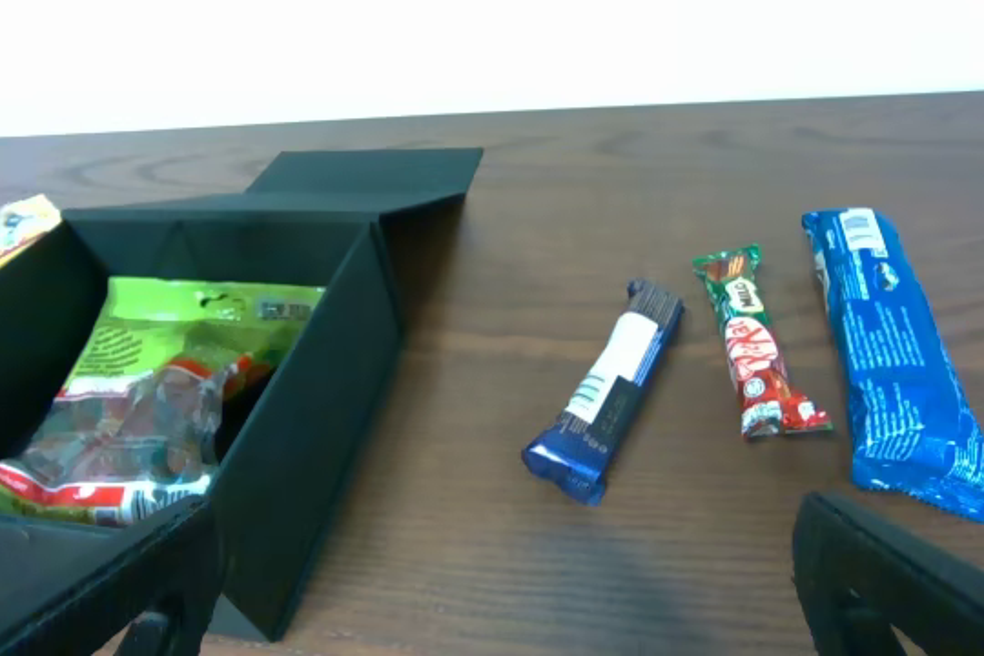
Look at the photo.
**Question:** Please report the left/right offset of the blue packet seen at (x=922, y=452) from the gripper. Roughly is fine.
**Answer:** 17 cm right

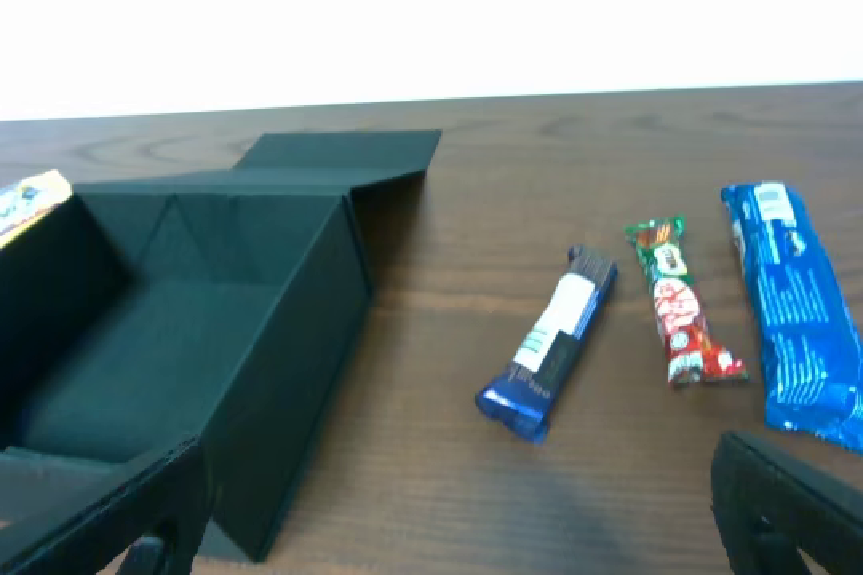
**Question:** Please report the left/right offset of the blue packet seen at (x=825, y=388) from the gripper. Roughly is fine.
**Answer:** 17 cm right

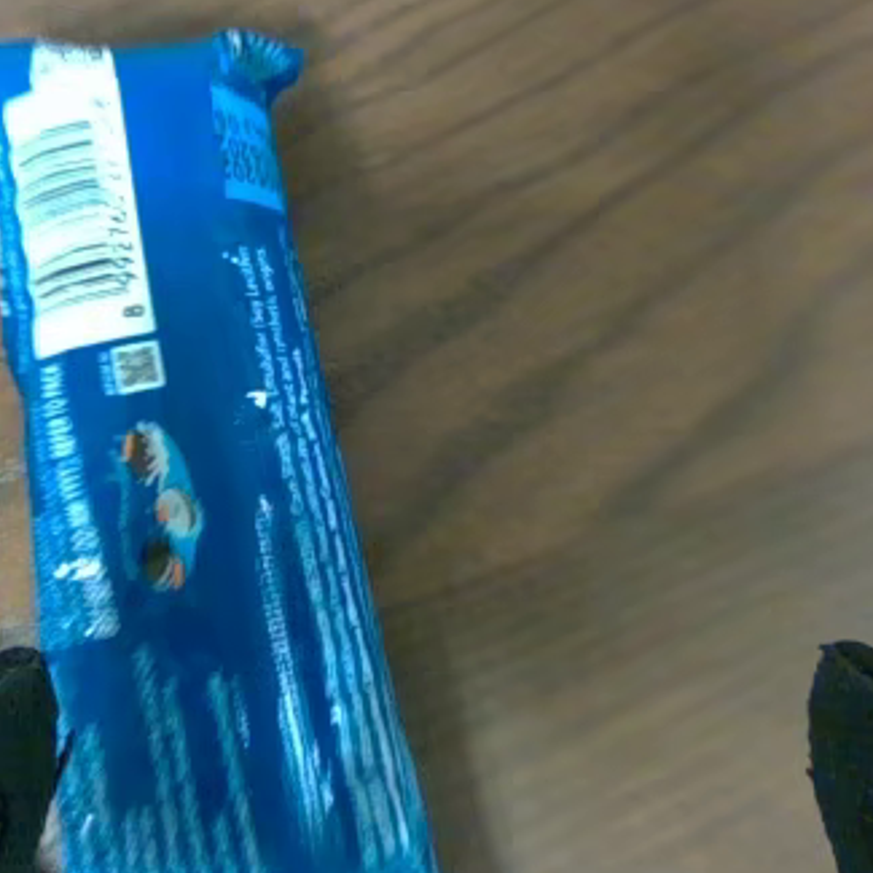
**Question:** Please report the left/right offset of the blue packet seen at (x=240, y=777) from the gripper. Roughly is fine.
**Answer:** 2 cm left

